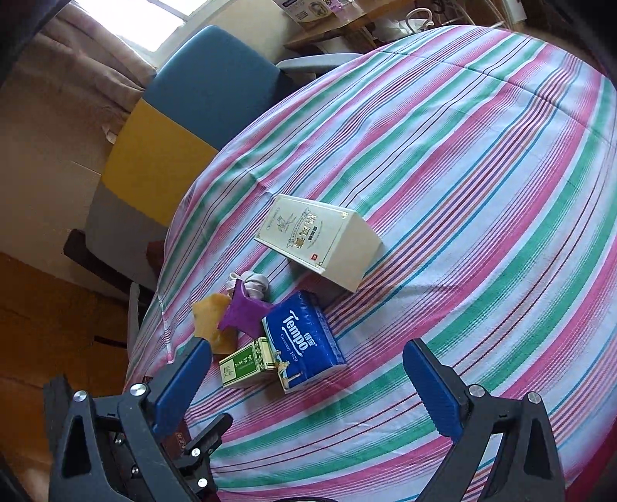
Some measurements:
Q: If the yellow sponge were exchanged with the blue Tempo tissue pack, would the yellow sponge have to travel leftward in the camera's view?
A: No.
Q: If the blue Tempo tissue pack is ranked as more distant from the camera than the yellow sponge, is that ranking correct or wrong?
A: Wrong.
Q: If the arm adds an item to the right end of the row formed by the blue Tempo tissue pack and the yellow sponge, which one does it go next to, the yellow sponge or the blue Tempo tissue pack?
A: The blue Tempo tissue pack.
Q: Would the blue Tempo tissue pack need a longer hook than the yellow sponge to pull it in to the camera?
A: No.
